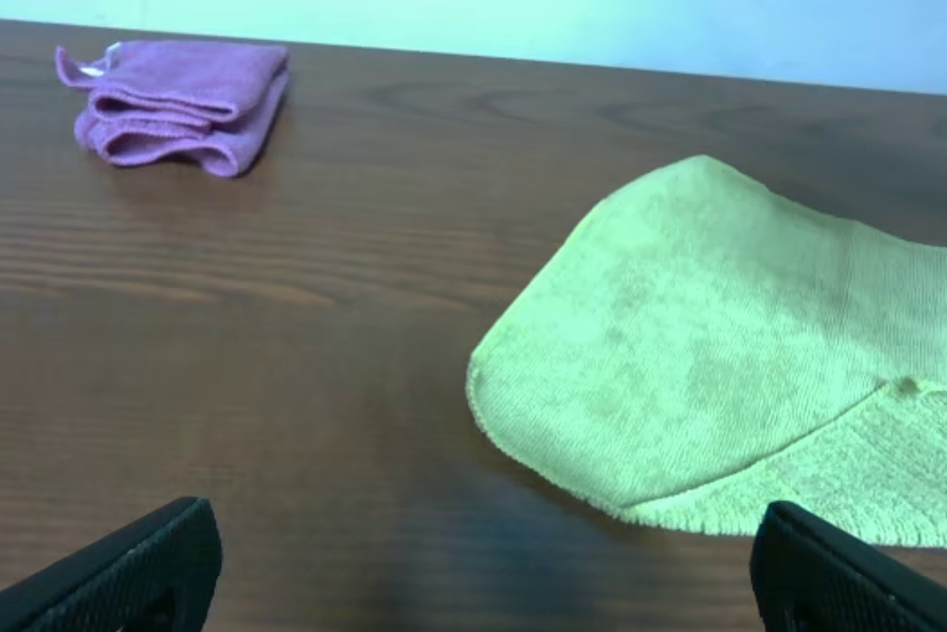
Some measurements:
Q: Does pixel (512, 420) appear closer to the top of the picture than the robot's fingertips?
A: Yes
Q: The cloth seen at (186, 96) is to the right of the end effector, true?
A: No
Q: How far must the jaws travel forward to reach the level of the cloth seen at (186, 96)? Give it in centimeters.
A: 32.1 cm
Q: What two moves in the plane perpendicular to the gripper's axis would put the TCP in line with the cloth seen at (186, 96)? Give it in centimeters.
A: Left by 18.6 cm, up by 4.1 cm
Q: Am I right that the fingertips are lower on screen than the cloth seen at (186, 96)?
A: Yes
